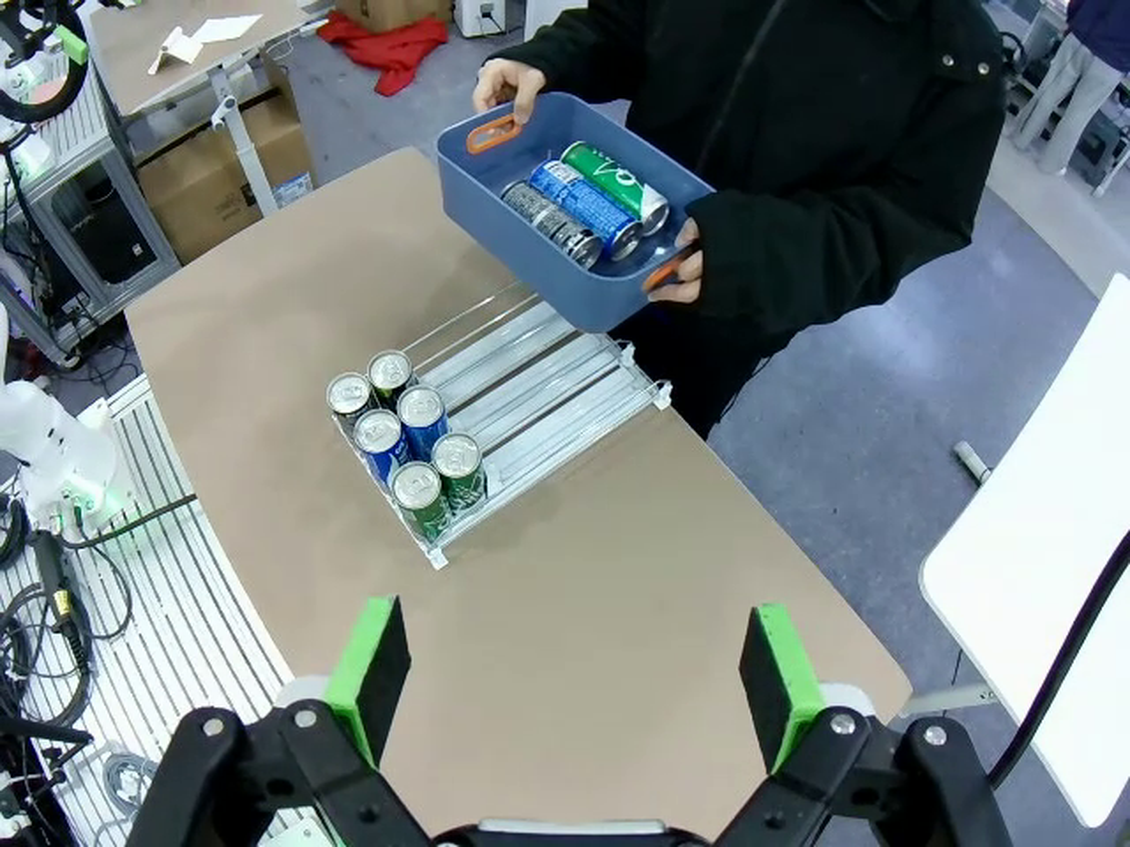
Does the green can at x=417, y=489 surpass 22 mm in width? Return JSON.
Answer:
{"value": true}
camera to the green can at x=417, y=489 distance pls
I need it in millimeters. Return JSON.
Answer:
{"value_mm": 636}
